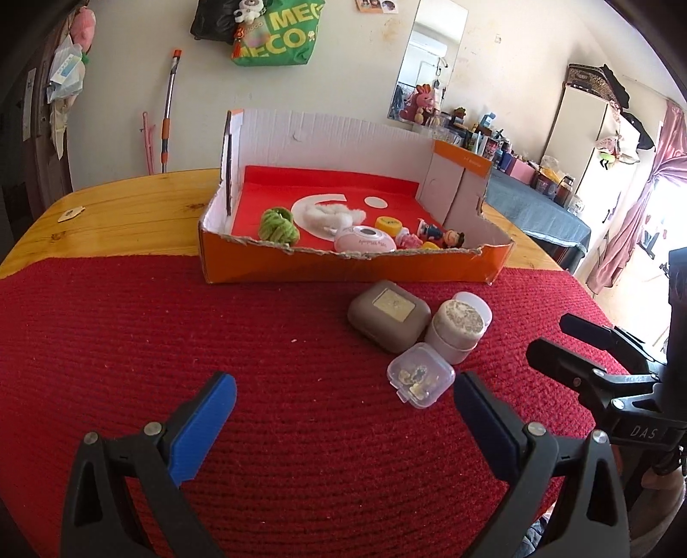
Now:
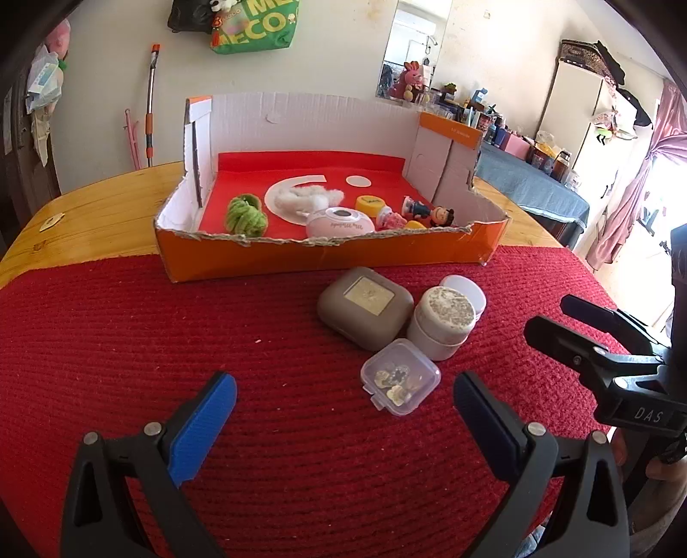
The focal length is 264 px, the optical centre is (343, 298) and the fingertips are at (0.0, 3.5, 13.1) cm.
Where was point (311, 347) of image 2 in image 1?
[343, 348]
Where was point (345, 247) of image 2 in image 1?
[374, 262]
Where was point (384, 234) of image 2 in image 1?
[408, 252]
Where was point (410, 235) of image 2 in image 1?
[430, 254]
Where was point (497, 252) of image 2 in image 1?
[502, 273]
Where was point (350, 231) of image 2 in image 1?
[375, 248]
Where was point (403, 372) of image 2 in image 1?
[423, 371]
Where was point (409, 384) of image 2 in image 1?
[428, 382]
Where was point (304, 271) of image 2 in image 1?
[332, 281]
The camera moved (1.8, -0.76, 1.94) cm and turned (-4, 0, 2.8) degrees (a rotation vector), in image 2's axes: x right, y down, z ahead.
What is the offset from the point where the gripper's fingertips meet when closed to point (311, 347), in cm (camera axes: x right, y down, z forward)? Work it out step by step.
Same point in image 1: (343, 348)
Lens distortion: small
With the camera's turn undone = (343, 348) rotated by (4, 0, -2.8) degrees = (345, 329)
Shift in x = 345 - 311 = 34 px
Pixels from centre = 345 - 343 = 2 px
Depth = (focal length * move right - pixels from centre * move ahead) / shift = (264 * 1.8 - 2 * 1.94) / 34 = (475.2 - 3.88) / 34 = 471.32 / 34 = 13.9 cm
Right of the camera = (x - centre x) * depth / focal length = (311 - 343) * 13.9 / 264 = -1.7 cm
Down from the camera = (y - centre y) * depth / focal length = (347 - 298) * 13.9 / 264 = 2.6 cm
From the fingertips = (right, down, depth) - fingertips = (-1.7, 2.6, 13.9) - (0.0, 3.5, 13.1) = (-1.7, -0.9, 0.8) cm
Between the fingers? maybe
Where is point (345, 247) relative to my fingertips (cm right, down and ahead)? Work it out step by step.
Same point in image 1: (374, 262)
Lens distortion: small
With the camera's turn undone = (374, 262) rotated by (4, 0, -2.8) degrees = (372, 242)
Shift in x = 372 - 345 = 27 px
Pixels from centre = 372 - 343 = 29 px
Depth = (focal length * move right - pixels from centre * move ahead) / shift = (264 * 1.8 - 29 * 1.94) / 27 = (475.2 - 56.26) / 27 = 418.94 / 27 = 15.5 cm
Right of the camera = (x - centre x) * depth / focal length = (345 - 343) * 15.5 / 264 = 0.1 cm
Down from the camera = (y - centre y) * depth / focal length = (247 - 298) * 15.5 / 264 = -3.0 cm
From the fingertips = (right, down, depth) - fingertips = (0.1, -3.0, 15.5) - (0.0, 3.5, 13.1) = (0.1, -6.5, 2.4) cm
Between the fingers? no
